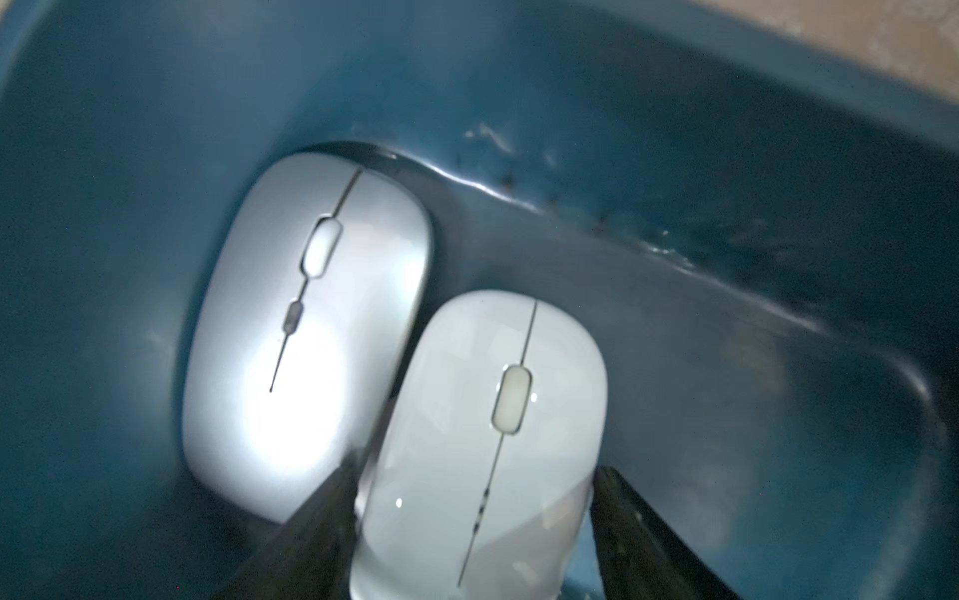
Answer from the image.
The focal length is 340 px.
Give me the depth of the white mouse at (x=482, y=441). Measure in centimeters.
8.2 cm.
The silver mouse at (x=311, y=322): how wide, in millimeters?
57 mm.
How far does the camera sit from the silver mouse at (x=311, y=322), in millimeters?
91 mm.
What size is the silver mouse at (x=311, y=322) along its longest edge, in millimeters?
100 mm.
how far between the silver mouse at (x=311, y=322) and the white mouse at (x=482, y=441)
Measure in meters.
0.054 m.
